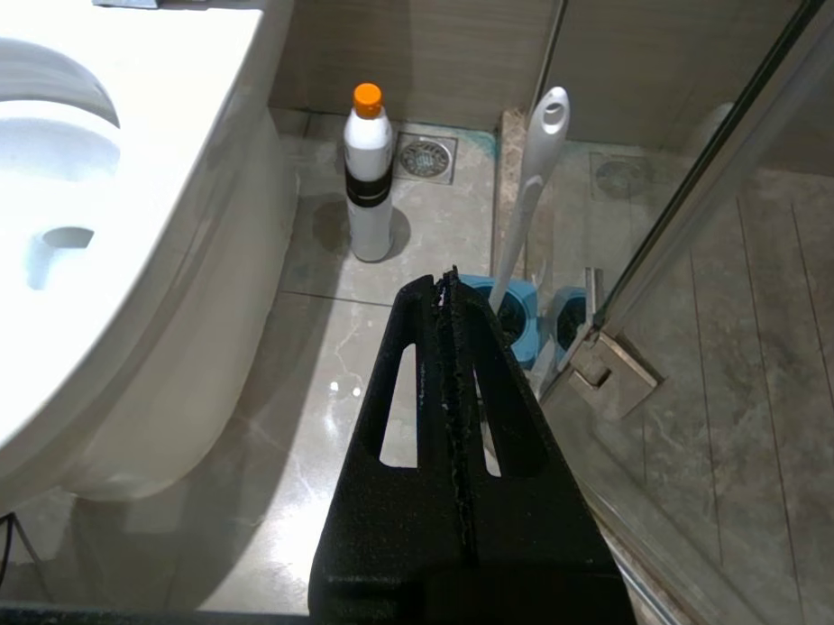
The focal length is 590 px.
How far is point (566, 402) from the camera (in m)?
0.517
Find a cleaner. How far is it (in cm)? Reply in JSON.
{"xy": [369, 142], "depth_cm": 65.3}
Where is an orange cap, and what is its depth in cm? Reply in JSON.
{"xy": [369, 97], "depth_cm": 63.0}
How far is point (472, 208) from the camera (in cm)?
87.6
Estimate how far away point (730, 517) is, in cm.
42.6
